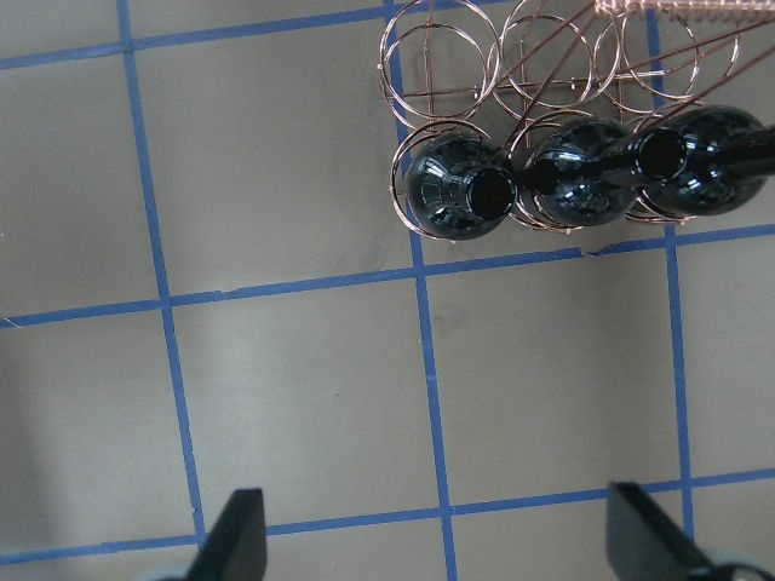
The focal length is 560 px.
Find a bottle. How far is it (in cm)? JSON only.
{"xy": [461, 187], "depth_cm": 28.1}
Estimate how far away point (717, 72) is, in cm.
50.8
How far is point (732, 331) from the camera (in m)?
0.533
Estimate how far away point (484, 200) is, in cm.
27.2
